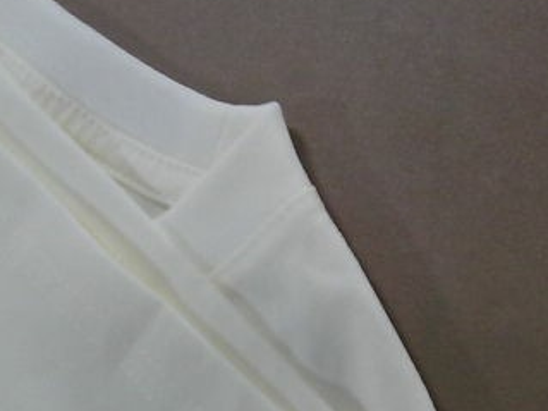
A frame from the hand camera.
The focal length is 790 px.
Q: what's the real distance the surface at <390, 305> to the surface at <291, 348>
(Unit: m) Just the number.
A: 0.025
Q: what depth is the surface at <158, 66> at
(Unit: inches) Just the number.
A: 8.2
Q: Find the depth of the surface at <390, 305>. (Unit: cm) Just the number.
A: 17.2
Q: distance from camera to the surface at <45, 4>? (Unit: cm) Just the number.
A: 22.2
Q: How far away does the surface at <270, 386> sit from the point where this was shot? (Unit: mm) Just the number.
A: 178
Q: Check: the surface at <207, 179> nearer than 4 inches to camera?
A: No
